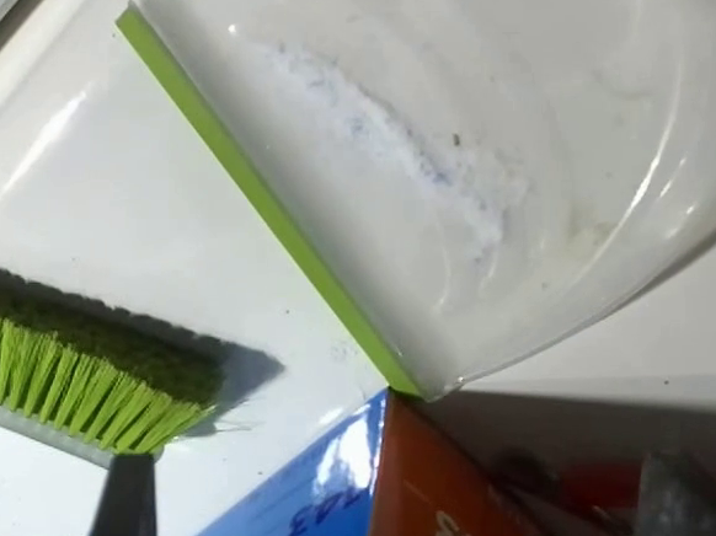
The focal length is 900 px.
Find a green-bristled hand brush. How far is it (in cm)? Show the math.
Position in the image: (55, 358)
Endpoints: (43, 422), (86, 300)
Size in pixels = sqrt((86 - 43)^2 + (422 - 300)^2) = 129 px
Physical size: about 6.1 cm
Distance from the camera = focal length * physical size / size in pixels = 900 * 6.1 / 129 = 42.6 cm
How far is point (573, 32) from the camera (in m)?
0.317
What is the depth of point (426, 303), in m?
0.381
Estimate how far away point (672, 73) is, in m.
0.317
